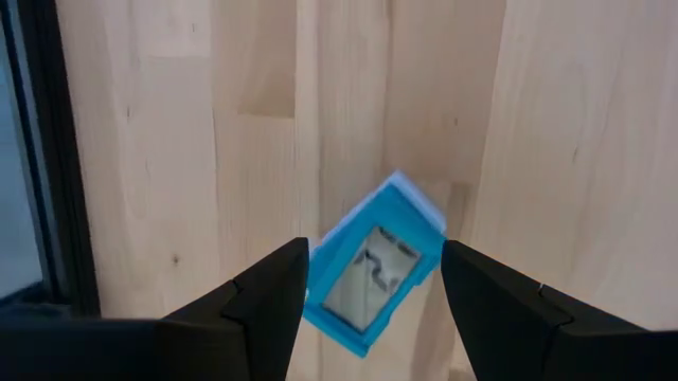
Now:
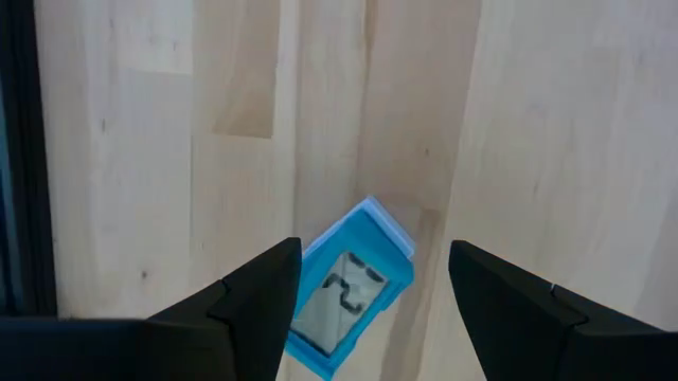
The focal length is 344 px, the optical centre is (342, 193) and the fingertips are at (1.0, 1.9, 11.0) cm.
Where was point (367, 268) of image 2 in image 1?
[398, 243]
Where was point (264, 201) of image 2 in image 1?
[289, 181]
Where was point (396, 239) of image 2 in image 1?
[427, 214]
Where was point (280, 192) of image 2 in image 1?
[305, 171]
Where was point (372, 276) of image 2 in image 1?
[404, 251]
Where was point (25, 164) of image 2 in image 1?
[59, 158]
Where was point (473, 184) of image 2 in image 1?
[506, 153]
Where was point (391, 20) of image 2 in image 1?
out of view
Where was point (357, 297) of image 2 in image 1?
[390, 273]
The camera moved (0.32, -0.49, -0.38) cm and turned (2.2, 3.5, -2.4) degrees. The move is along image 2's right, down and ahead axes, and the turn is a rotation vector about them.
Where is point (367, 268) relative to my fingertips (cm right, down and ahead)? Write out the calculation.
In image 1: (398, 243)
Lens distortion: small
With the camera's turn undone = (398, 243) rotated by (-2.2, -3.5, 2.4) degrees = (375, 258)
Disparity in y = 258 - 268 = -10 px
Pixels from centre = 258 - 193 = 65 px
Depth = (focal length * move down - pixels from centre * move ahead) / disparity = (344 * (-0.49) - 65 * (-0.38)) / (-10) = (-168.56 - (-24.7)) / (-10) = -143.86 / (-10) = 14.4 cm
Right of the camera = (x - centre x) * depth / focal length = (367 - 342) * 14.4 / 344 = 1.0 cm
Down from the camera = (y - centre y) * depth / focal length = (268 - 193) * 14.4 / 344 = 3.1 cm
Offset = (right, down, depth) - fingertips = (1.0, 3.1, 14.4) - (1.0, 1.9, 11.0) = (0.0, 1.2, 3.4) cm
Is that point where the fingertips would close? no
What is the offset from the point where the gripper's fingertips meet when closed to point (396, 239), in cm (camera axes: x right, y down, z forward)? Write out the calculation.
In image 1: (427, 214)
Lens distortion: small
With the camera's turn undone = (427, 214) rotated by (-2.2, -3.5, 2.4) degrees = (404, 230)
Disparity in y = 230 - 239 = -9 px, too small to triangulate
Depth by eye ~ 16.7 cm
Right of the camera = (x - centre x) * depth / focal length = (396 - 342) * 16.7 / 344 = 2.6 cm
Down from the camera = (y - centre y) * depth / focal length = (239 - 193) * 16.7 / 344 = 2.2 cm
Offset = (right, down, depth) - fingertips = (2.6, 2.2, 16.7) - (1.0, 1.9, 11.0) = (1.6, 0.3, 5.7) cm
Is that point where the fingertips would close? no
